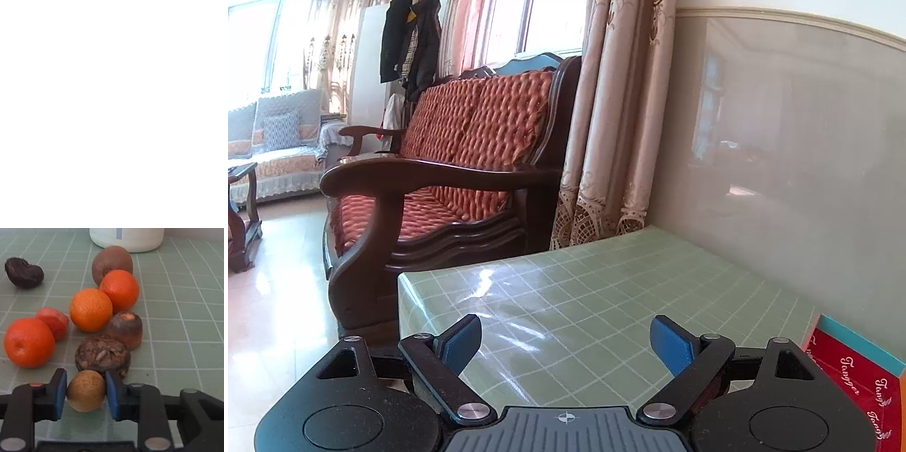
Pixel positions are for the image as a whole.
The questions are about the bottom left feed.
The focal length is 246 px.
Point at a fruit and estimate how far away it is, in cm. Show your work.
Pixel: (90, 309)
Edge pixels: (69, 310), (112, 310)
Size in pixels = 112 - 69 = 43 px
True size ~ 3.8 cm
Distance from the camera = focal length * true size / size in pixels = 246 * 3.8 / 43 = 21.7 cm
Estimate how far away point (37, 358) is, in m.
0.17
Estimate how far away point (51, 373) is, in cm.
18.5
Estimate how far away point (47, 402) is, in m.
0.09
